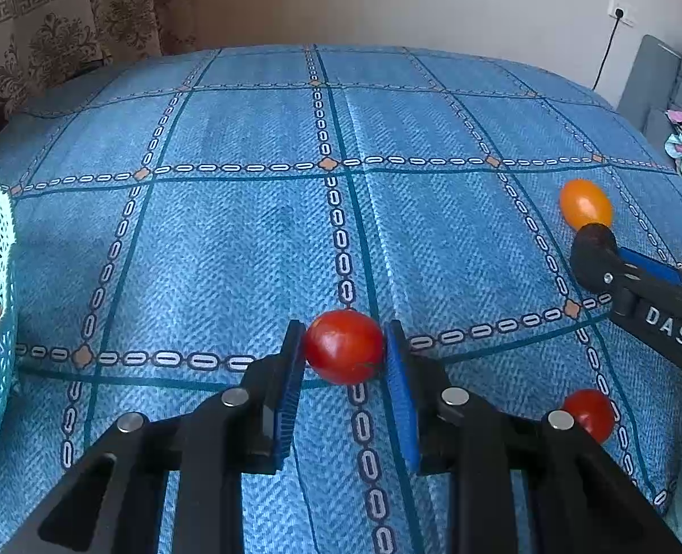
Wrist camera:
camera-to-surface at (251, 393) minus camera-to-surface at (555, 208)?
Around -13.5 cm

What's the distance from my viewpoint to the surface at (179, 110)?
Around 24.7 cm

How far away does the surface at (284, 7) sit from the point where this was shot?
Around 79.0 cm

